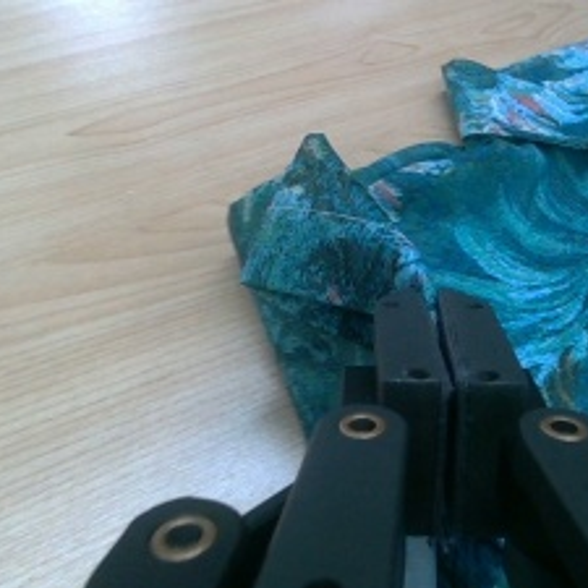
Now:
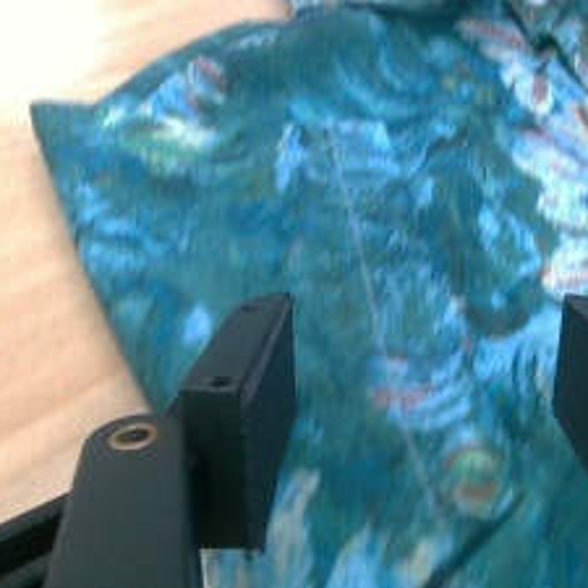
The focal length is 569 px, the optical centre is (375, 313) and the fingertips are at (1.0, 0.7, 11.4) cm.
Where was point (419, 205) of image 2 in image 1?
[575, 357]
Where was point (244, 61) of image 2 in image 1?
[419, 187]
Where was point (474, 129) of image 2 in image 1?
out of view
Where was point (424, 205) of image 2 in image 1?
[579, 358]
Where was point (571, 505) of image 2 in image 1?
out of view
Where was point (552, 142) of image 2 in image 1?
out of view
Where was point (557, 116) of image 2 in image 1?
out of view
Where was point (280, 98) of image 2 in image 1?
[446, 222]
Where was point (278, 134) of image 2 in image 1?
[444, 262]
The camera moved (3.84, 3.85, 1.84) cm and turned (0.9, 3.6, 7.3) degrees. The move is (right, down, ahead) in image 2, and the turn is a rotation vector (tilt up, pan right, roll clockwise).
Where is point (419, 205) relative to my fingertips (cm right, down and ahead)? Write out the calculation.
Match in image 1: (575, 357)
Lens distortion: small
Without the rotation = (575, 357) rotated by (-0.9, -3.6, -7.3) degrees = (540, 342)
Parallax in y = 342 - 205 = 137 px
Pixels from centre = 342 - 313 = 29 px
Depth = (focal length * move down - pixels from centre * move ahead) / parallax = (569 * 3.85 - 29 * 1.84) / 137 = (2190.65 - 53.36) / 137 = 2137.29 / 137 = 15.6 cm
Right of the camera = (x - centre x) * depth / focal length = (419 - 375) * 15.6 / 569 = 1.2 cm
Down from the camera = (y - centre y) * depth / focal length = (205 - 313) * 15.6 / 569 = -3.0 cm
Offset = (right, down, depth) - fingertips = (1.2, -3.0, 15.6) - (1.0, 0.7, 11.4) = (0.2, -3.7, 4.2) cm
If I closed now, would that point be between the fingertips? no
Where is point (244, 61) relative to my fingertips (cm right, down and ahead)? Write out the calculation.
Match in image 1: (419, 187)
Lens distortion: small
Without the rotation = (419, 187) rotated by (-0.9, -3.6, -7.3) degrees = (367, 194)
Parallax in y = 194 - 61 = 133 px
Pixels from centre = 194 - 313 = -119 px
Depth = (focal length * move down - pixels from centre * move ahead) / parallax = (569 * 3.85 - (-119) * 1.84) / 133 = (2190.65 - (-218.96)) / 133 = 2409.61 / 133 = 18.1 cm
Right of the camera = (x - centre x) * depth / focal length = (244 - 375) * 18.1 / 569 = -4.2 cm
Down from the camera = (y - centre y) * depth / focal length = (61 - 313) * 18.1 / 569 = -8.0 cm
Offset = (right, down, depth) - fingertips = (-4.2, -8.0, 18.1) - (1.0, 0.7, 11.4) = (-5.2, -8.7, 6.7) cm
If I closed now, would that point be between the fingertips? no
